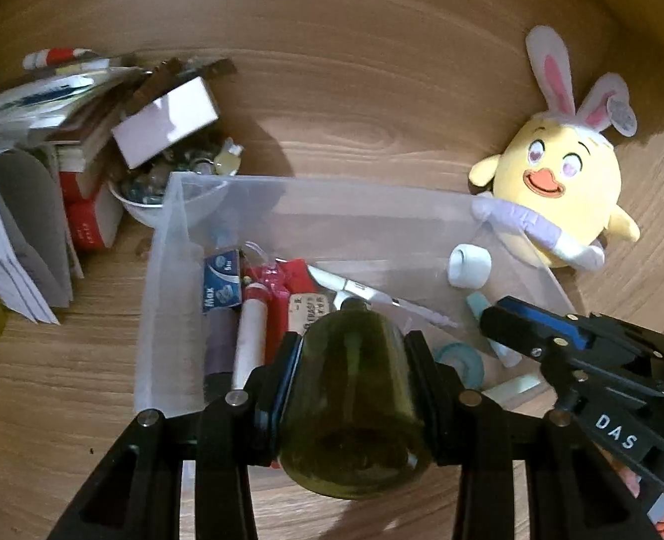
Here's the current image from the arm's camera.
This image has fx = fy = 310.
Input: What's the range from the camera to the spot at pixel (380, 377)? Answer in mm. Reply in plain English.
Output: The spot at pixel (380, 377) has a depth from the camera of 84 millimetres.
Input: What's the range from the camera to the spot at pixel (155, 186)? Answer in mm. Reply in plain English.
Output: The spot at pixel (155, 186) has a depth from the camera of 176 millimetres.
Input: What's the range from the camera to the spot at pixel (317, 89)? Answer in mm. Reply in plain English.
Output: The spot at pixel (317, 89) has a depth from the camera of 241 millimetres.
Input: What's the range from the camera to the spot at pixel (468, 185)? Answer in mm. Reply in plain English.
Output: The spot at pixel (468, 185) has a depth from the camera of 372 millimetres.
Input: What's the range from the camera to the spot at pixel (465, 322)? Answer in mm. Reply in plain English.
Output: The spot at pixel (465, 322) has a depth from the camera of 234 millimetres.
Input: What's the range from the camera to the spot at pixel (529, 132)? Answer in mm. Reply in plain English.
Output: The spot at pixel (529, 132) has a depth from the camera of 266 millimetres.
